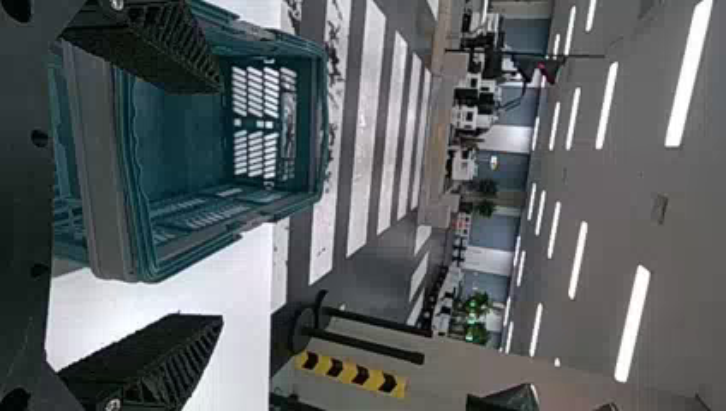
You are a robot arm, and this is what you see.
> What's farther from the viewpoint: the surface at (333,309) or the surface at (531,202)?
From the camera's viewpoint, the farther of the surface at (333,309) and the surface at (531,202) is the surface at (531,202).
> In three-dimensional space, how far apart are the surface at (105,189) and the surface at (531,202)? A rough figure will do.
The actual distance between the surface at (105,189) and the surface at (531,202) is close to 13.0 metres.
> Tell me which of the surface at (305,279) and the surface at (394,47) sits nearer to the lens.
When the surface at (305,279) and the surface at (394,47) are compared by distance to the camera, the closer is the surface at (305,279).
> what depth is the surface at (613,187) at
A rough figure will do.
The estimated depth of the surface at (613,187) from the camera is 4.8 metres.
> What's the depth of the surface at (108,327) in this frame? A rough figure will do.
The camera's distance to the surface at (108,327) comes out to 0.4 metres.
